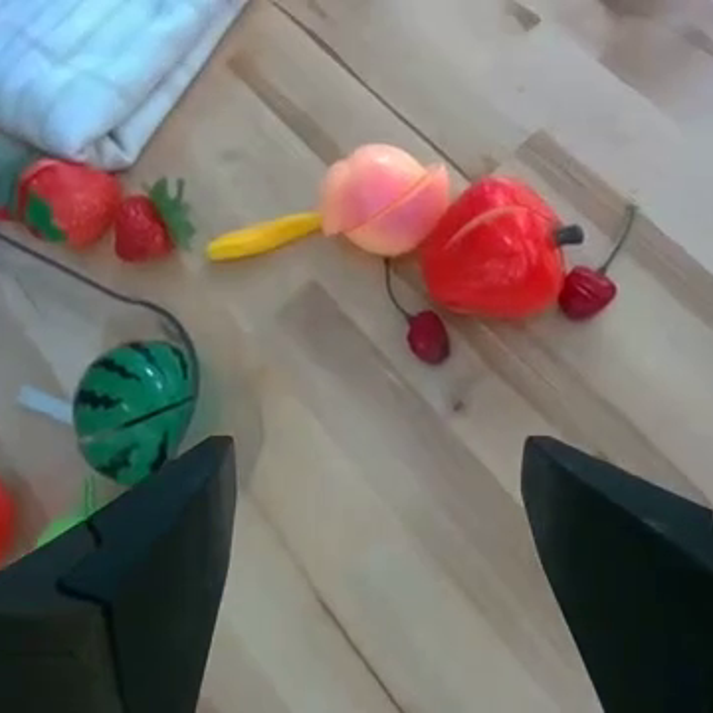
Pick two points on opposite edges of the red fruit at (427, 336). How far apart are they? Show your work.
True span ≈ 2.4 cm
Edge pixels: (416, 314), (440, 362)
Span in the image = √((440 - 416)² + (362 - 314)²) = 54 px
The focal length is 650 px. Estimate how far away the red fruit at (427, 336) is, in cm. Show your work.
Depth = focal length × true span / span in the image = 650 × 2.4 / 54 = 28.9 cm
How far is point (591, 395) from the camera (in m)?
0.283
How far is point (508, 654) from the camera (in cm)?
26.7
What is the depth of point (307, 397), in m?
0.309
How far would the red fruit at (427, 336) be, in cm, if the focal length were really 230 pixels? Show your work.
Depth = focal length × true span / span in the image = 230 × 2.4 / 54 = 10.2 cm
